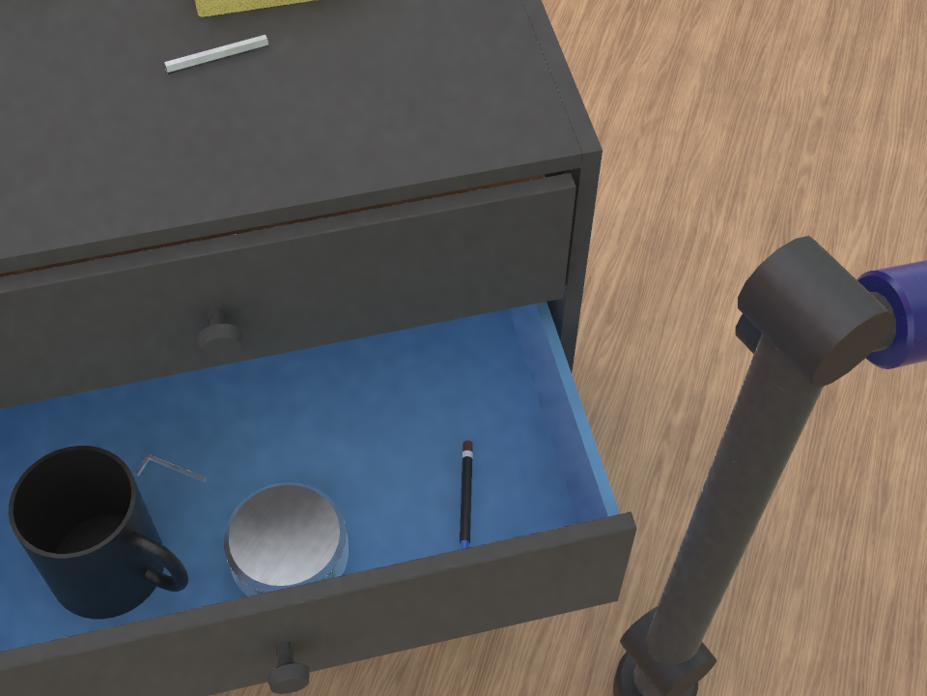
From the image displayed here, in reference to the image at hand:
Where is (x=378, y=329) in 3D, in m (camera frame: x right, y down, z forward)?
(-0.057, -0.013, 0.861)

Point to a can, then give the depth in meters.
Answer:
(285, 538), 0.888 meters

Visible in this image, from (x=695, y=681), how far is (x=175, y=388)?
49.3 centimetres

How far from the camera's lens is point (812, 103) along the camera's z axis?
1.563 m

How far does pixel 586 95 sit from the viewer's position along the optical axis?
1.569 meters

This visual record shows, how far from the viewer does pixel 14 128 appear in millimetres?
793

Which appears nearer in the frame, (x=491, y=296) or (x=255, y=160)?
(x=255, y=160)

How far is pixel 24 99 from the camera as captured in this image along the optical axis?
0.806m

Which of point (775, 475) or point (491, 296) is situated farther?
point (491, 296)

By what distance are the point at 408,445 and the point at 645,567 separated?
1.168 ft

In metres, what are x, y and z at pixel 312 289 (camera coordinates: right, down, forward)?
(-0.095, -0.037, 0.809)

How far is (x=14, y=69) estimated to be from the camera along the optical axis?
2.694 feet

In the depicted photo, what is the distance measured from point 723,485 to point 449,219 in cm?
24.1

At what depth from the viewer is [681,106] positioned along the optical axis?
1559mm

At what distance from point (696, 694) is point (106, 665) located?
1.806 feet

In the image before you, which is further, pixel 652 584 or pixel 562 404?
pixel 652 584

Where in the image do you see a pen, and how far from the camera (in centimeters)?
(465, 494), 93.9 centimeters

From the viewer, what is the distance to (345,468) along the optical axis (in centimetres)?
95.9

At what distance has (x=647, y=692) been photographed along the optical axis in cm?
110.4
